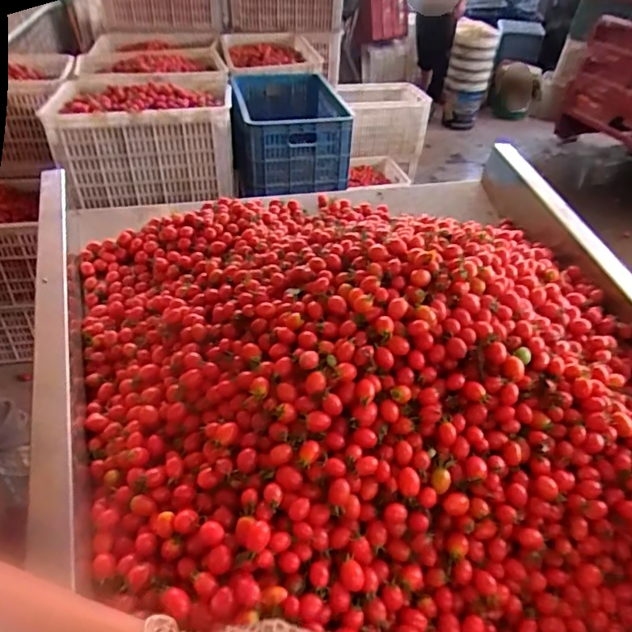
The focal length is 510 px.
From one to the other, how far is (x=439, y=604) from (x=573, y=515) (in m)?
0.200

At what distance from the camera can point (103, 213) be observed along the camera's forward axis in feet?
3.685

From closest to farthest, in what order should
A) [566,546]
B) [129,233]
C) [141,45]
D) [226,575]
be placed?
[226,575] → [566,546] → [129,233] → [141,45]

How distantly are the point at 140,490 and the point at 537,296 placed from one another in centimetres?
65.6

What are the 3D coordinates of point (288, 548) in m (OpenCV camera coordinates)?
(-0.030, 0.259, 0.571)

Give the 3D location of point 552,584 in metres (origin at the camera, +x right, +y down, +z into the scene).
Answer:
(0.280, 0.318, 0.606)

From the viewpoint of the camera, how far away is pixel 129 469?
2.093 feet

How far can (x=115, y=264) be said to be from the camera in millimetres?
1020

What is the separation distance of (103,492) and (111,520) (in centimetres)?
4.0

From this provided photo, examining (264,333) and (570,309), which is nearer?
(264,333)

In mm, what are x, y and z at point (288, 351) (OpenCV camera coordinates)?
(-36, 47, 683)

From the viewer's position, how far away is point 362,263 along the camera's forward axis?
0.743 metres

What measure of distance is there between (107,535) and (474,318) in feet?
1.761

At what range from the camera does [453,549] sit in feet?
1.959

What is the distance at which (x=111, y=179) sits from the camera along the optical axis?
150.0cm

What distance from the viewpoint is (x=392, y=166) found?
2826 mm

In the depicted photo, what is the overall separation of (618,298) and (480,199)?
0.487 metres

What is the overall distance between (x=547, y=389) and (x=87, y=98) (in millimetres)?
1515

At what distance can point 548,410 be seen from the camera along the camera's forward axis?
2.209ft

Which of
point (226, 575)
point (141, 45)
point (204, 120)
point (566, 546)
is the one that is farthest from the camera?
point (141, 45)

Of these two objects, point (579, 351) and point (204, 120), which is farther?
point (204, 120)

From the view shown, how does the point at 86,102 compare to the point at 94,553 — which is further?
the point at 86,102

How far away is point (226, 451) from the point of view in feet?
2.040
